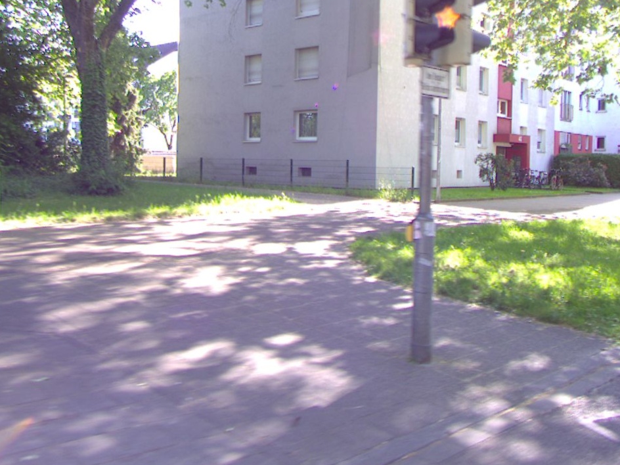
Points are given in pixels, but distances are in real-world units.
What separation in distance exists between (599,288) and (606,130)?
46.8 metres

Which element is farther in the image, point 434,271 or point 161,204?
point 161,204

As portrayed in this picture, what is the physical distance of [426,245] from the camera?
10.1 m

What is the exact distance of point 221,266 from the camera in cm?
819

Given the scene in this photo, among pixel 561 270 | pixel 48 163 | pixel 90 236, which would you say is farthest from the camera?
pixel 48 163

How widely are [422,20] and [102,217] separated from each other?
922 centimetres

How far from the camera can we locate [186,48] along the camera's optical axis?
34.2 metres

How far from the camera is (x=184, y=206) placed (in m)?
14.4

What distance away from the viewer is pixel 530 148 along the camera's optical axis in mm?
37724

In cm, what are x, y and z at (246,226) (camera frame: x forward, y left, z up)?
(1228, 121, 12)

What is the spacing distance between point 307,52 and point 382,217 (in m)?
16.3

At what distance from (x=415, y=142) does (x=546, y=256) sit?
19.9 m

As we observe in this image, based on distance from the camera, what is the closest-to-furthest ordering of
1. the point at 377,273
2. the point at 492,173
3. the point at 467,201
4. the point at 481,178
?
the point at 377,273, the point at 467,201, the point at 492,173, the point at 481,178

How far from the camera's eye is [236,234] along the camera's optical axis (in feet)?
36.1

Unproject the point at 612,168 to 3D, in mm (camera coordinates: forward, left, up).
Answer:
(40863, -17927, 3769)

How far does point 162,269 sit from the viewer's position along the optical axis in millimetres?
7724

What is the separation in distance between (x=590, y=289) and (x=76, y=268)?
592cm

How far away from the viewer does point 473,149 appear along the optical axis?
34.1m

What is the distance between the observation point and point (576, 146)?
47.0 m

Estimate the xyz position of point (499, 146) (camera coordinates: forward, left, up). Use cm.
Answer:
(3655, -1022, 460)

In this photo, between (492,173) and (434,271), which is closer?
(434,271)

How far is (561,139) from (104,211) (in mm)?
38361

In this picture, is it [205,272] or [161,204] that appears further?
[161,204]
